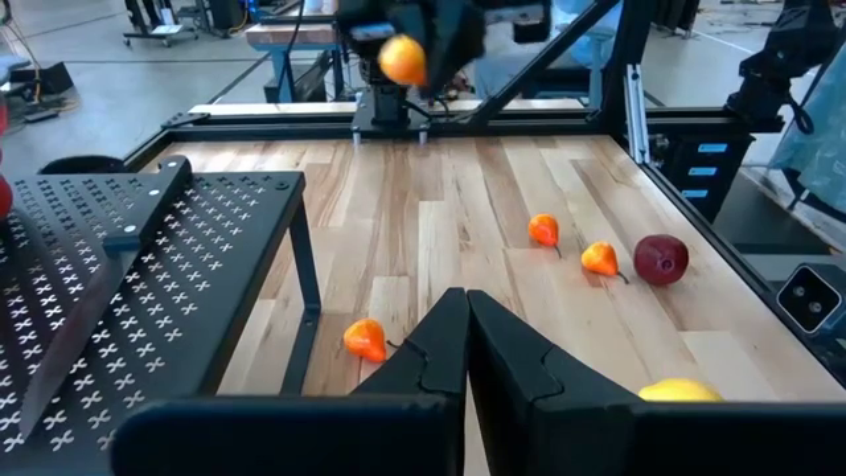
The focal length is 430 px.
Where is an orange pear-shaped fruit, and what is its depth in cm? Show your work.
Location: (362, 335)
Edges: (344, 341), (384, 341)
Span in pixels = 384 - 344 = 40 px
Real span ≈ 3.0 cm
Distance = focal length * real span / span in pixels = 430 * 3.0 / 40 = 32.2 cm
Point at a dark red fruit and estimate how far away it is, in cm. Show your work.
Location: (662, 258)
Edges: (660, 234), (660, 284)
Span in pixels = 284 - 234 = 50 px
Real span ≈ 4.6 cm
Distance = focal length * real span / span in pixels = 430 * 4.6 / 50 = 39.6 cm
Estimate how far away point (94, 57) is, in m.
4.35
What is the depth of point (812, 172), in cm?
201.7
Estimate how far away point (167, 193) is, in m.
0.27
